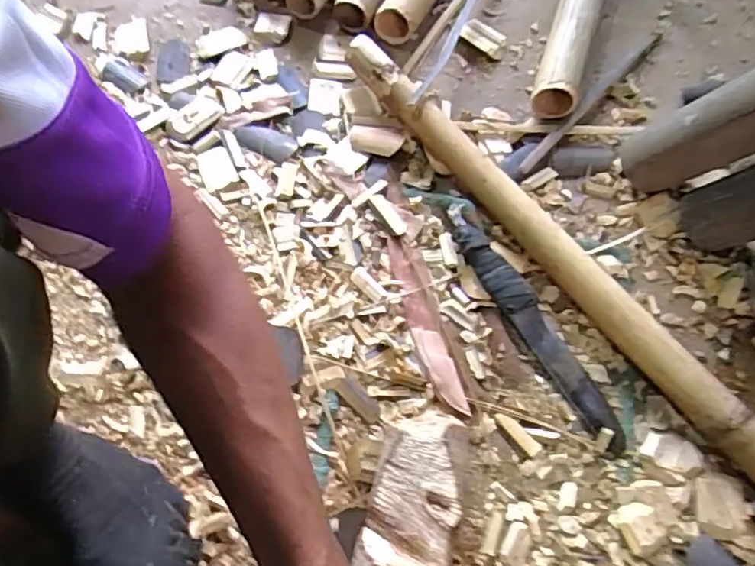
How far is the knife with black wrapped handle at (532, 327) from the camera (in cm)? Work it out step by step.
Edge pixels: (445, 200), (619, 457)
Real size ≈ 30.9 cm
Apparent size = sqrt((619 - 445)^2 + (457 - 200)^2) = 310 px
Focal length ≈ 580 px
Distance = focal length * real size / apparent size = 580 * 30.9 / 310 = 57.8 cm
